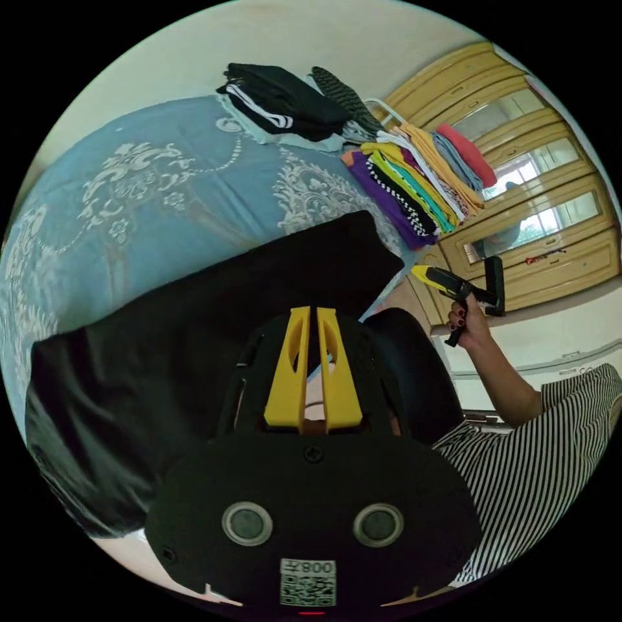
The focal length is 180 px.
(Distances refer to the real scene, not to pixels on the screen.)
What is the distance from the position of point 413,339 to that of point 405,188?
0.56 meters

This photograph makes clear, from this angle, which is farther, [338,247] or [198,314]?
[338,247]

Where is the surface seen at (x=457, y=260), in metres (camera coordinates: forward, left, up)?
(1.380, -1.391, 0.546)

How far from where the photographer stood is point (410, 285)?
1970 millimetres

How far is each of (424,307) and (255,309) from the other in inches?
87.87

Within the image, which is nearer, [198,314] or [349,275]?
[198,314]

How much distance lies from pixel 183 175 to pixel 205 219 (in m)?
0.17

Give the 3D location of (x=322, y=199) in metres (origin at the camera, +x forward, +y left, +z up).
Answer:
(0.485, -0.028, 0.356)

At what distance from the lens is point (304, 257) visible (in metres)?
0.37

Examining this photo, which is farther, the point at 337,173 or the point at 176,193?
the point at 337,173

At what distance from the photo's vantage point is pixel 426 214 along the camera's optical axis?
1.803ft

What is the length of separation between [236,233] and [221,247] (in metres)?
0.05

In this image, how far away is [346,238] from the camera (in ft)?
1.47

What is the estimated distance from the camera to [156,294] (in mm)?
230

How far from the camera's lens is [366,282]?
43.3cm

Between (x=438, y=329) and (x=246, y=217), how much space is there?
236.2 cm

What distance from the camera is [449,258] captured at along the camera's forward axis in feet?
4.67

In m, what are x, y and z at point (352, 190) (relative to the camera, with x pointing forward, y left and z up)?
(0.571, -0.144, 0.468)

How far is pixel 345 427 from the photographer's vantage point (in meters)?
0.06

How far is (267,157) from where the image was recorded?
41.9cm

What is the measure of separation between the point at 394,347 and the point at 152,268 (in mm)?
576

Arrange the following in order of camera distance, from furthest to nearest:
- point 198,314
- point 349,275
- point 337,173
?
point 337,173, point 349,275, point 198,314

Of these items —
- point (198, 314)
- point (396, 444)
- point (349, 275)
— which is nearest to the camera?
point (396, 444)
